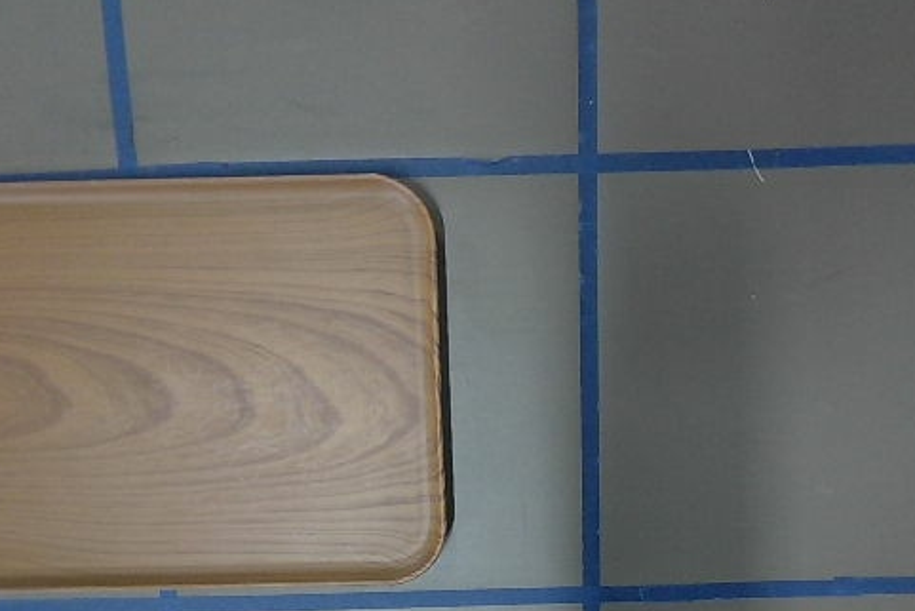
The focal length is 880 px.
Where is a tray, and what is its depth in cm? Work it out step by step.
Pixel: (177, 377)
Edge pixels: (171, 182), (179, 583)
Span in the image = √((179 − 171)² + (583 − 182)²) = 401 px
True span ≈ 22.2 cm
Depth = focal length × true span / span in the image = 880 × 22.2 / 401 = 48.7 cm
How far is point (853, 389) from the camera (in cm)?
48.4
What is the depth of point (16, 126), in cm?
45.9
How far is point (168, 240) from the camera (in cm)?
46.8
